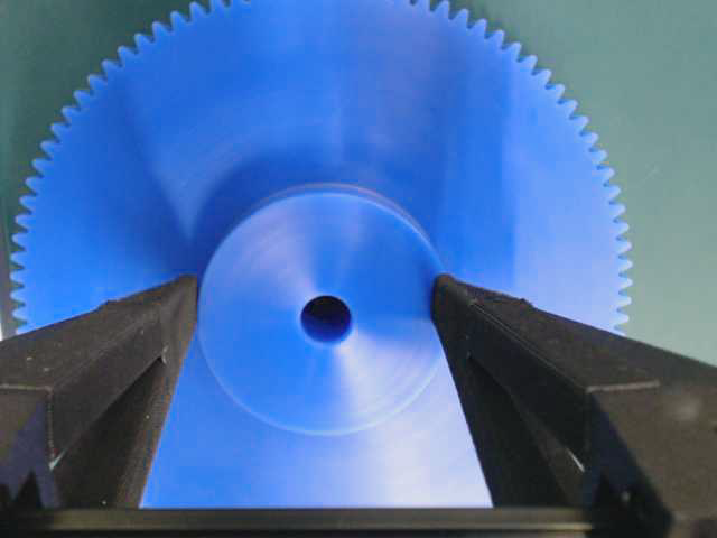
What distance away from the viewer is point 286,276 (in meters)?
0.147

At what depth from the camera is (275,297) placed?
5.82 inches

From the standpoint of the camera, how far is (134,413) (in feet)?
0.392

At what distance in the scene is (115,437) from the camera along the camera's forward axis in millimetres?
115

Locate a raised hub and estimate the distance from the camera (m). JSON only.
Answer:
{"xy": [318, 371], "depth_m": 0.152}

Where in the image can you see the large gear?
(325, 135)

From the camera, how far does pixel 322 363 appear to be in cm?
15.1

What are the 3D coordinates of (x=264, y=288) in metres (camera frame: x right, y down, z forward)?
(-0.017, 0.005, 0.147)

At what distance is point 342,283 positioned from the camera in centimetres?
14.7

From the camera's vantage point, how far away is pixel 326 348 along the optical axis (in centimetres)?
14.9

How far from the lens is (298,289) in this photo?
0.484ft
